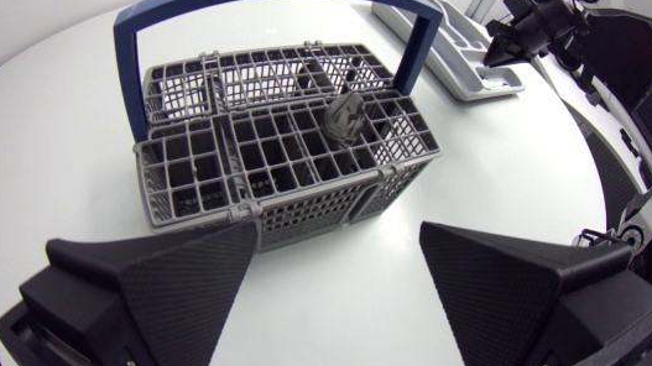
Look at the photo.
Q1. the depth at the point at [186, 9]?
A) 99 mm
B) 45 mm
A1. A

Q2. the depth at the point at [490, 197]?
A) 712 mm
B) 179 mm
C) 89 mm
D) 357 mm
A2. D

Q3. the depth at the point at [149, 77]?
A) 182 mm
B) 83 mm
A3. A

Q4. the depth at the point at [104, 94]?
A) 148 mm
B) 300 mm
C) 73 mm
A4. B

